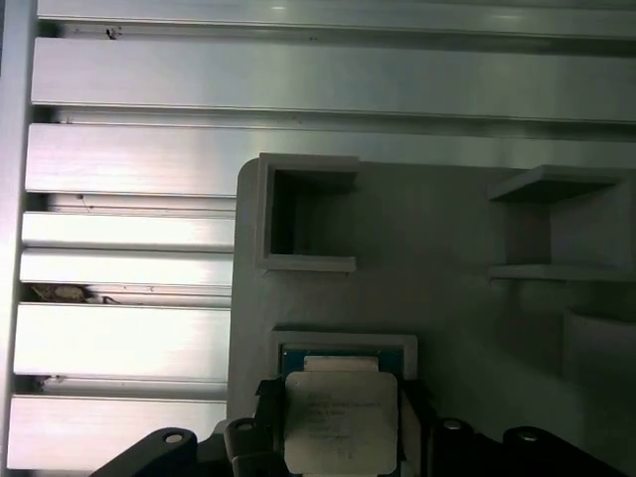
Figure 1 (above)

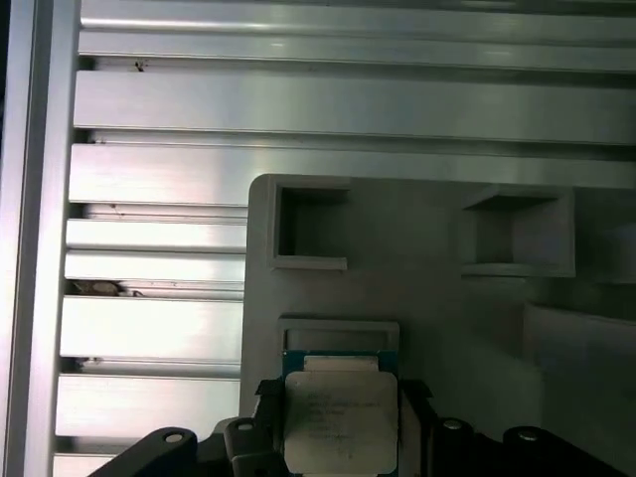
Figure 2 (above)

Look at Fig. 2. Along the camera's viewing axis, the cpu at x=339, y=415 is fourteen centimetres out.
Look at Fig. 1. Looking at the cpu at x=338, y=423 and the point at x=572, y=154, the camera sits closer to the cpu at x=338, y=423.
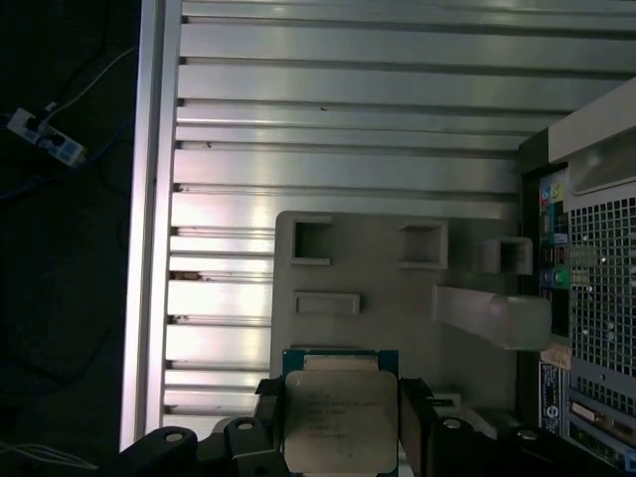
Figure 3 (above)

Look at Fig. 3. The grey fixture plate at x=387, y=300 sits thirty-five centimetres from the camera.
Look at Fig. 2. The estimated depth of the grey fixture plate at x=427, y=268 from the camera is twenty centimetres.
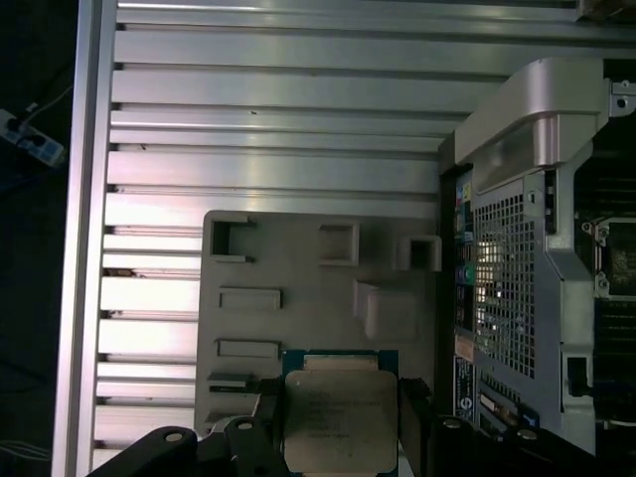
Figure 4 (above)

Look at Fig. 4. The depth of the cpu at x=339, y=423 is fourteen centimetres.
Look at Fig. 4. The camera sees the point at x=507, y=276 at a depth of twenty-six centimetres.
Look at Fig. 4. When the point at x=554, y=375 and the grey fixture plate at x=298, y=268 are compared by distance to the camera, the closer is the point at x=554, y=375.
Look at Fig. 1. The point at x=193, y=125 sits eighteen centimetres from the camera.
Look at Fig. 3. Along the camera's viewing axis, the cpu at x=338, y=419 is fourteen centimetres out.
